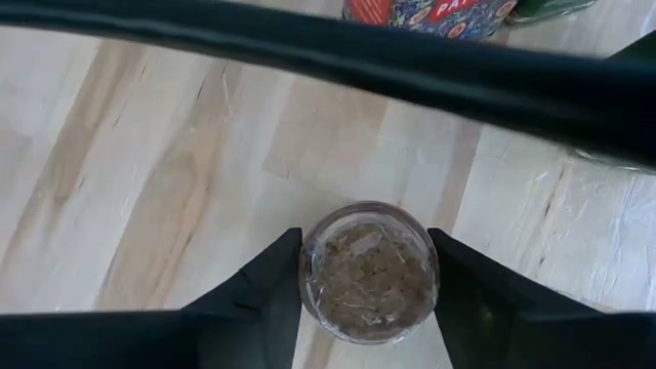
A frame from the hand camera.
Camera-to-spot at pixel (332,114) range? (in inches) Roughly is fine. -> 6 in
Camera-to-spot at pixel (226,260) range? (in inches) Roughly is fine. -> 5 in
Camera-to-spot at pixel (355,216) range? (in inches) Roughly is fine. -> 4 in
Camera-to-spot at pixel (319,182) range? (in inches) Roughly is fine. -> 6 in
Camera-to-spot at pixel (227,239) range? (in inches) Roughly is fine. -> 6 in
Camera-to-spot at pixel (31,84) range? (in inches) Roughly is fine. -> 6 in
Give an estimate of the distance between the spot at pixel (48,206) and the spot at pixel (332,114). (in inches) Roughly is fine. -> 5 in
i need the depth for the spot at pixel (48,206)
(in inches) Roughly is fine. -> 6 in
